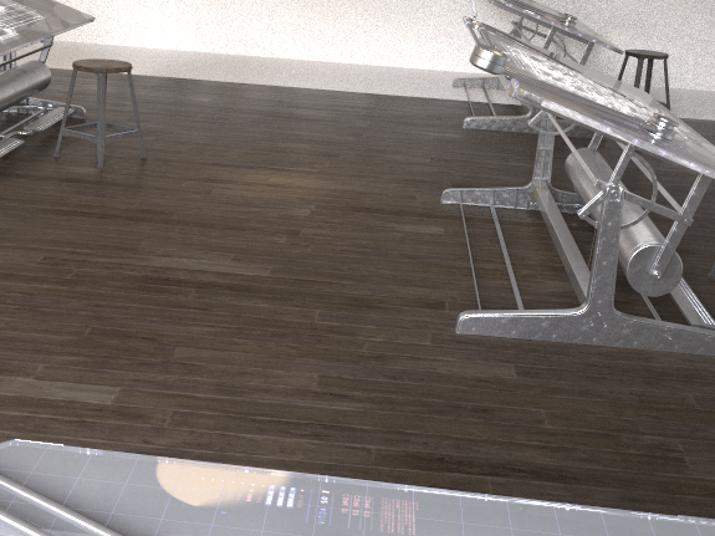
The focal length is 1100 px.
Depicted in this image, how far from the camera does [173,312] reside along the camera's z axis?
393 centimetres

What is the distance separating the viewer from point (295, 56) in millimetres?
9985

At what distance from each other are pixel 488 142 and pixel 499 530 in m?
5.91

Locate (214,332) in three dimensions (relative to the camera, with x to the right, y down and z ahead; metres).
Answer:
(-0.49, 0.22, 3.79)

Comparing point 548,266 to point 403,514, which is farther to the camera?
point 548,266

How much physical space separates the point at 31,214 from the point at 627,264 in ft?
8.54

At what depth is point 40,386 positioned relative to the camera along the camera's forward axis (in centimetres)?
330

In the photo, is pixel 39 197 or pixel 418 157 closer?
pixel 39 197

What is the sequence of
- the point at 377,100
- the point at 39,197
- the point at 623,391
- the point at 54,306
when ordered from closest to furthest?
the point at 623,391 → the point at 54,306 → the point at 39,197 → the point at 377,100

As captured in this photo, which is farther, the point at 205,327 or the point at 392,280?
the point at 392,280

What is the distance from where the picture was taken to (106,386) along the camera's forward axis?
3339 millimetres

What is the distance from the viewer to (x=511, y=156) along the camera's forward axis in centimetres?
675

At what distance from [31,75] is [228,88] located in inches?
82.1

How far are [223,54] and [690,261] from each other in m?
6.01

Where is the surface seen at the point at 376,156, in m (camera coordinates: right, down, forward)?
(0.11, -0.66, 6.48)

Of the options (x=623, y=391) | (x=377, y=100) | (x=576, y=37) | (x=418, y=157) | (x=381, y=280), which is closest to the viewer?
(x=623, y=391)

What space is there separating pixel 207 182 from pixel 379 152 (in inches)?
52.6

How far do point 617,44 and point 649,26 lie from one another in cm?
32

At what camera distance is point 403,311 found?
4.11m

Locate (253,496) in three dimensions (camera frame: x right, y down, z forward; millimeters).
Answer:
(-123, 266, 1327)

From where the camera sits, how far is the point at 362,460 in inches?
120

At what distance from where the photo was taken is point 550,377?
3655 millimetres

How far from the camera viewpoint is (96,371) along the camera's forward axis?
3.43 meters
